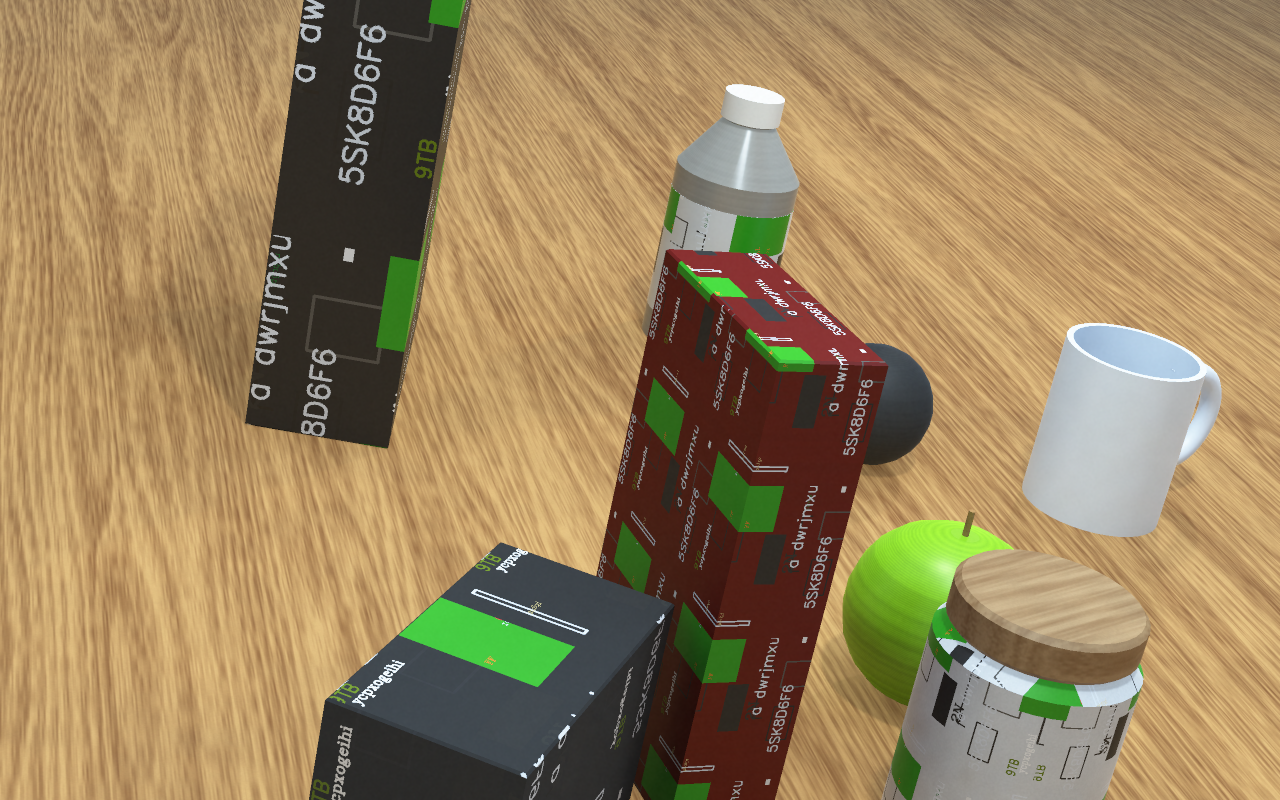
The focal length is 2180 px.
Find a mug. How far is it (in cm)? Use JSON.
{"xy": [1118, 428], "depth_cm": 98.1}
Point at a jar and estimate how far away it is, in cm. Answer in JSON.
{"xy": [1022, 684], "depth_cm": 68.5}
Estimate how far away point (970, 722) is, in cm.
69.5
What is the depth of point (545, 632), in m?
0.663
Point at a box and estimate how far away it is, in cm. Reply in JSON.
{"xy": [736, 510], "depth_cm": 66.9}
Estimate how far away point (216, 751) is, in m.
0.705
